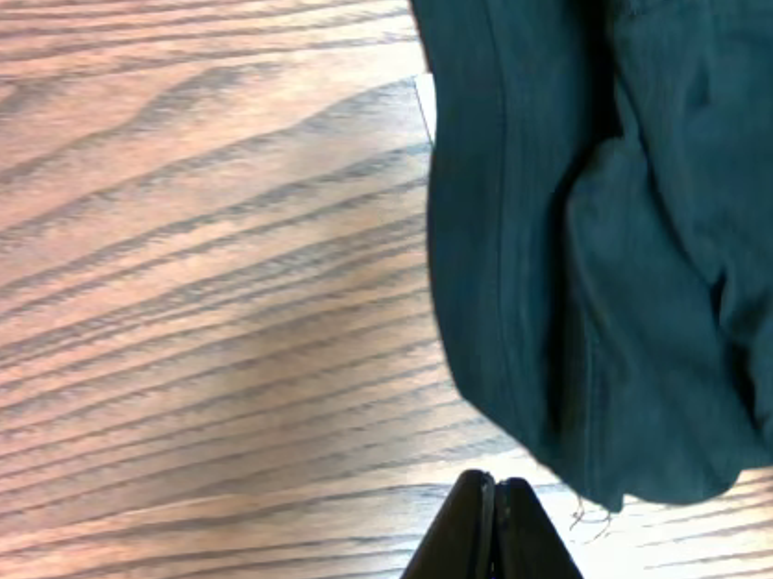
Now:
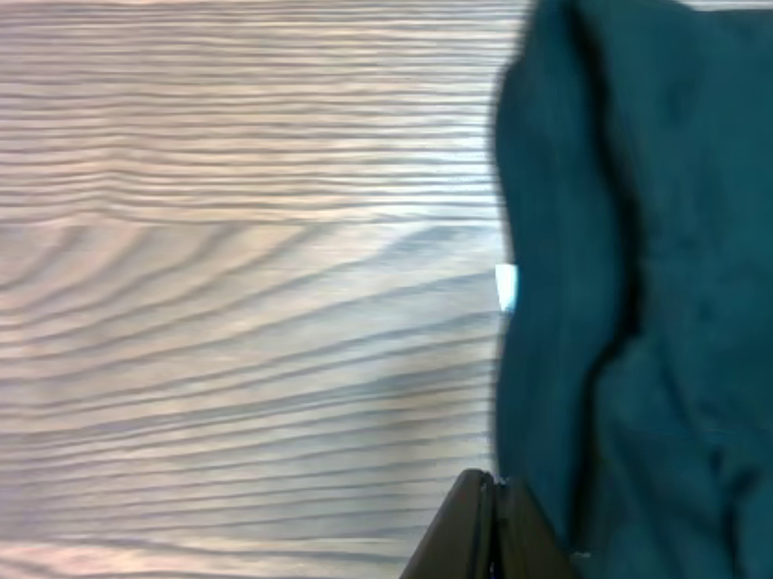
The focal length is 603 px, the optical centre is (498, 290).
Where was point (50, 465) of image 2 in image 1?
out of view
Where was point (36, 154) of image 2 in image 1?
out of view
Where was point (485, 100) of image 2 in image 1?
out of view
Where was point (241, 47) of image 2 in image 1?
out of view
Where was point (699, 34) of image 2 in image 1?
out of view
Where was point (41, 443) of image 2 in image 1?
out of view
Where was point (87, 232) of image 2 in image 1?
out of view
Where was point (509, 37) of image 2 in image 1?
out of view
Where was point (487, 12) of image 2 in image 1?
out of view
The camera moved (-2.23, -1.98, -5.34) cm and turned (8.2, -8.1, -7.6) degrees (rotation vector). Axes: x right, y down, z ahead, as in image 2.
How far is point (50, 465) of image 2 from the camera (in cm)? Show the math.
In image 1: out of view, so can't triangulate
Depth by eye ≈ 22.9 cm
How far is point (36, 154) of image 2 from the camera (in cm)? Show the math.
In image 1: out of view, so can't triangulate
Depth by eye ≈ 23.6 cm
